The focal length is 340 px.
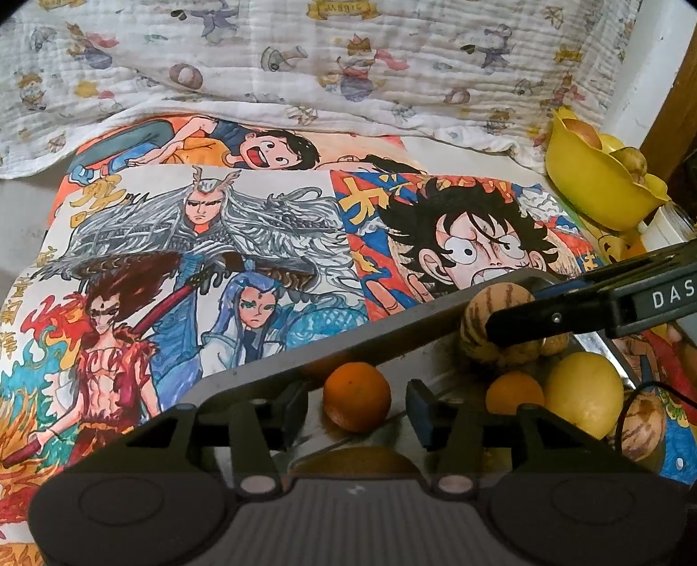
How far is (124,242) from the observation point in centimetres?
20.6

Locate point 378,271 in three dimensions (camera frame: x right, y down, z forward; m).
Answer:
(0.021, -0.008, 0.235)

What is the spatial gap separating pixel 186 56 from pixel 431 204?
29.4 cm

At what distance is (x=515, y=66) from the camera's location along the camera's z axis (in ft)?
1.057

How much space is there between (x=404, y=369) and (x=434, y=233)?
5.28 inches

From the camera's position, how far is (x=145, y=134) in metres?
0.277

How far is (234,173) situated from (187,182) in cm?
4.5

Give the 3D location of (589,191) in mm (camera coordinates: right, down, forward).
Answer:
(297, -120, 327)

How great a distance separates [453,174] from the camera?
354mm

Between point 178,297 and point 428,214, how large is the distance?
213 millimetres

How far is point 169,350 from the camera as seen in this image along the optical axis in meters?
0.160

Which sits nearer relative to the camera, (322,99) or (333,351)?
(333,351)

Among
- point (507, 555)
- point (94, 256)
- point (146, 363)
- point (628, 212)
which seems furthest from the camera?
point (628, 212)

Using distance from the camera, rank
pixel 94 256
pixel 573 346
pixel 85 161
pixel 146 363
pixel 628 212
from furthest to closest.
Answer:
1. pixel 628 212
2. pixel 85 161
3. pixel 573 346
4. pixel 94 256
5. pixel 146 363

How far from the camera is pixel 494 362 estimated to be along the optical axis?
0.583ft

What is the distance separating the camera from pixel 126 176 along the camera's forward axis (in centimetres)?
24.4

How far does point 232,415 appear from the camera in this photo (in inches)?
3.53

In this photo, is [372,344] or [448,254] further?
[448,254]

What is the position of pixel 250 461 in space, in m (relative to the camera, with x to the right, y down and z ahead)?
(-0.022, 0.040, 0.065)

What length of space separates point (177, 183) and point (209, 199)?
3.9 cm

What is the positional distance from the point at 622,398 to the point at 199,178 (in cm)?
35.2

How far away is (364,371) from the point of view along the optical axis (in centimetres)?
15.5
